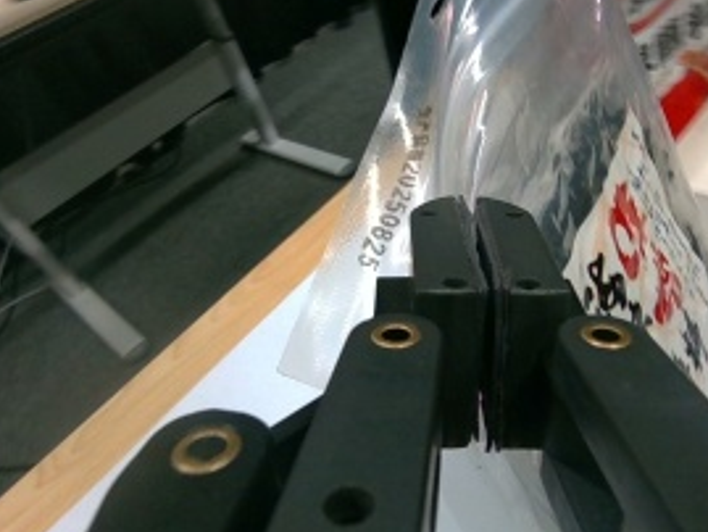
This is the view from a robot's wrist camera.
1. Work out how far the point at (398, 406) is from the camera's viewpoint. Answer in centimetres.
6 centimetres
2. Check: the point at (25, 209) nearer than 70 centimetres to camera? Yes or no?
No
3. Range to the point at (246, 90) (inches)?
73 inches
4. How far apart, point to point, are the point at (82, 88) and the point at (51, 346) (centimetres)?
76 centimetres
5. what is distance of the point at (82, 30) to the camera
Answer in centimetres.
116 centimetres
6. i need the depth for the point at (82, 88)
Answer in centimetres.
180 centimetres
